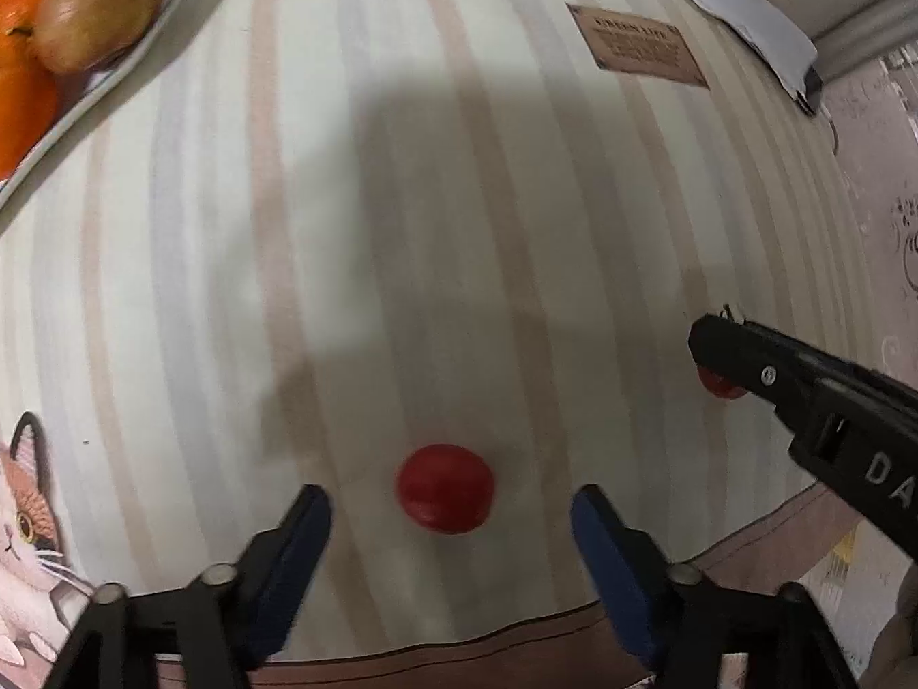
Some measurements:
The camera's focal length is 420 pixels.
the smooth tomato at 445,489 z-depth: 13.7 centimetres
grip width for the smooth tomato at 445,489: 3.5 centimetres
